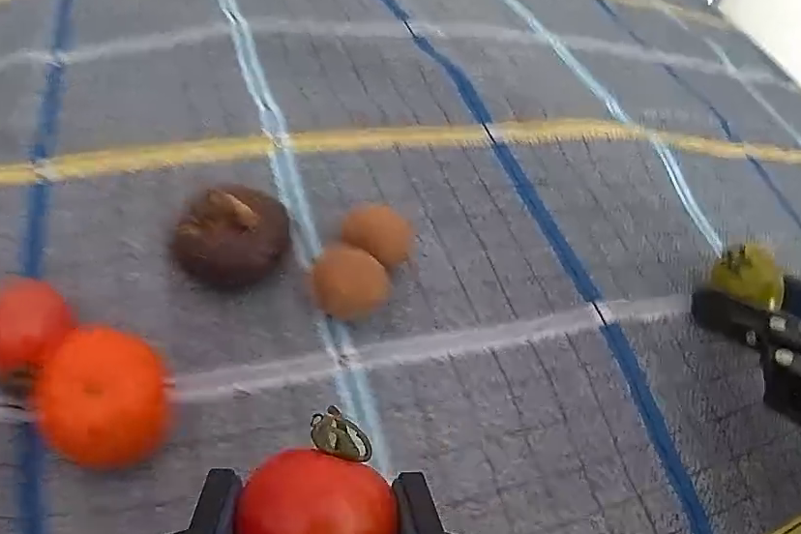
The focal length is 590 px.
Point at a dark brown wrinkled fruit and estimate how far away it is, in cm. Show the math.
Location: (229, 237)
Endpoints: (181, 212), (282, 263)
Apparent span = sqrt((282 - 181)^2 + (263 - 212)^2) = 113 px
Actual span ≈ 3.9 cm
Distance from the camera = focal length * actual span / apparent span = 590 * 3.9 / 113 = 20.4 cm
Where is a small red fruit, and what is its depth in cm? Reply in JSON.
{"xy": [22, 326], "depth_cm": 15.9}
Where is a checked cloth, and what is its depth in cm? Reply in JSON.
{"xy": [504, 219], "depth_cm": 23.8}
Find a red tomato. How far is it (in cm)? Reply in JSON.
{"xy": [315, 527], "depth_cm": 9.9}
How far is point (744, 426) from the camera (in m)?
0.191
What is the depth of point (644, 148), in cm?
28.4
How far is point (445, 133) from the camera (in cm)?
26.6
